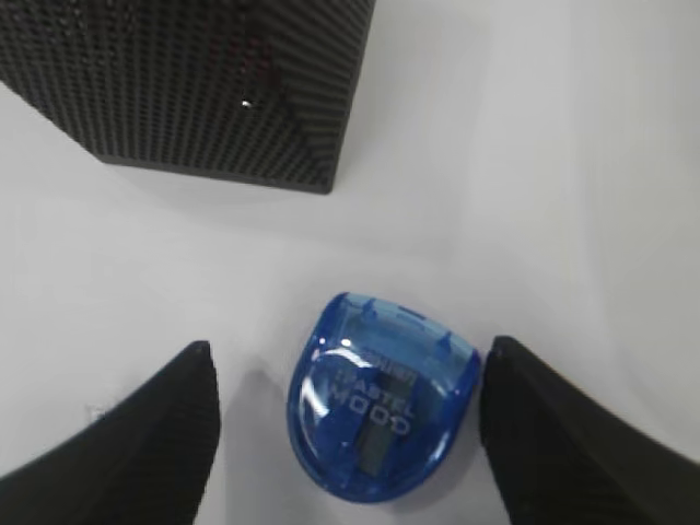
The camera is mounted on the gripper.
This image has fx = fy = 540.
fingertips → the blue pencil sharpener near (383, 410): 1.6 centimetres
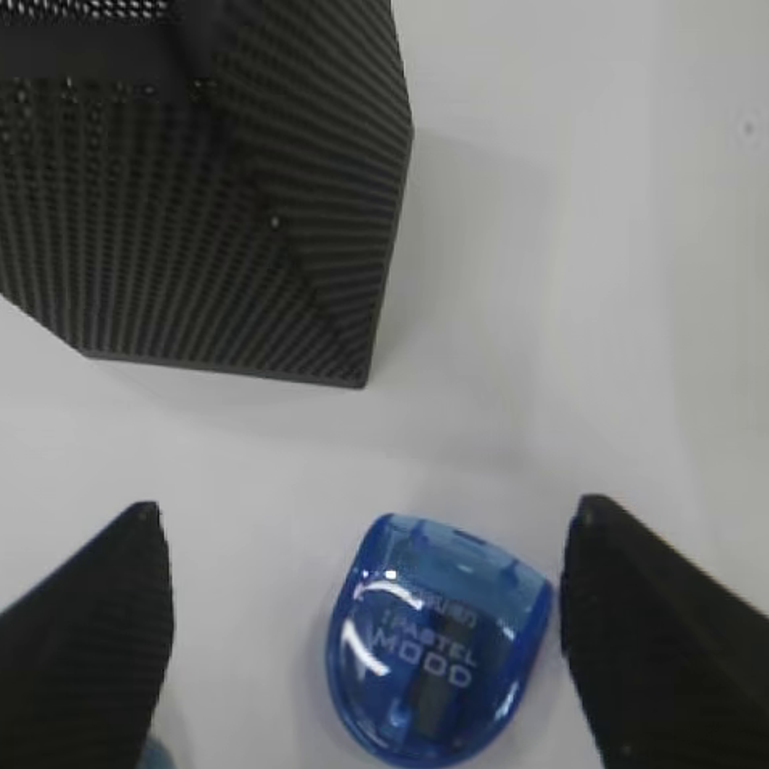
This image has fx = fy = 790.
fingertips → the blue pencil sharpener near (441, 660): 3.6 centimetres
